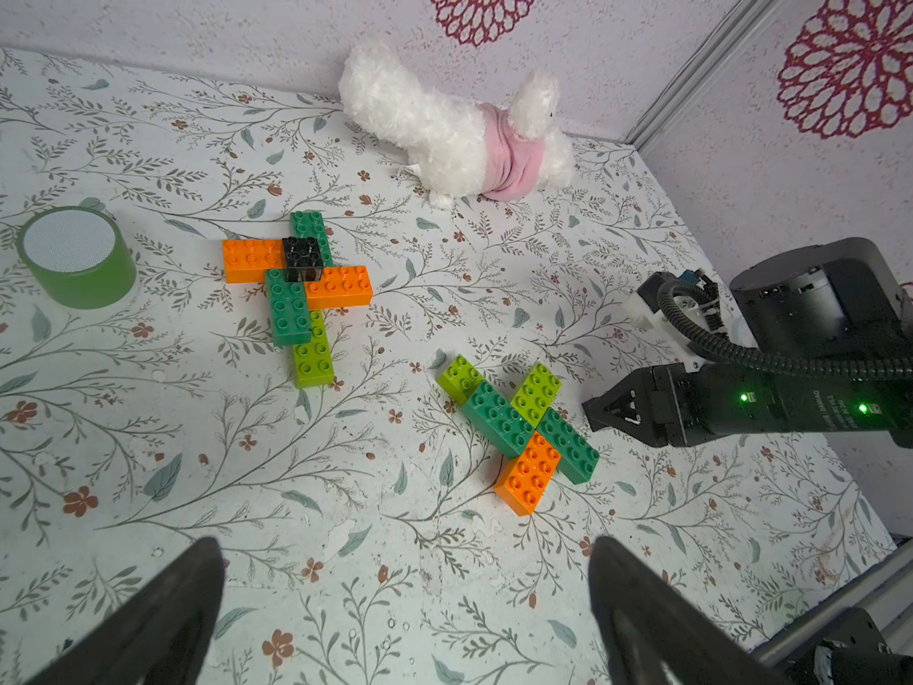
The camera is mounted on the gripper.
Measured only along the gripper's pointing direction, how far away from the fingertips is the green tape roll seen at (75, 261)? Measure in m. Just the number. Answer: 0.203
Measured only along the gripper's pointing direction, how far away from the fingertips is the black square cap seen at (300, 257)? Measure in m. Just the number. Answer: 0.267
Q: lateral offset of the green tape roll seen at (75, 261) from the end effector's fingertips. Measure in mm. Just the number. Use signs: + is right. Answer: -237
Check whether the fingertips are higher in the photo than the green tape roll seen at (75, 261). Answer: no
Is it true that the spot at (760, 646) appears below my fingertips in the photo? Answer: yes
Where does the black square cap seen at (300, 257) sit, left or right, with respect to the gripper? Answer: left
